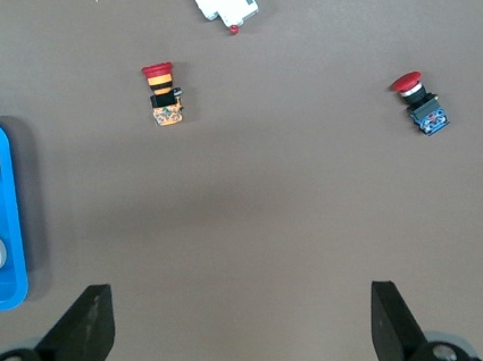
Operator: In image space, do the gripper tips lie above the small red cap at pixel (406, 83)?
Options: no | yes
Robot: no
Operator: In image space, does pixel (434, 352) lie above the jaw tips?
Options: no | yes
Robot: no
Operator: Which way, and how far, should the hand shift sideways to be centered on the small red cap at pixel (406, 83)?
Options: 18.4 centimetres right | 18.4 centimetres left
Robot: 18.4 centimetres right
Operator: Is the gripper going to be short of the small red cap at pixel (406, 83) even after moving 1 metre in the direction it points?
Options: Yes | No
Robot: No
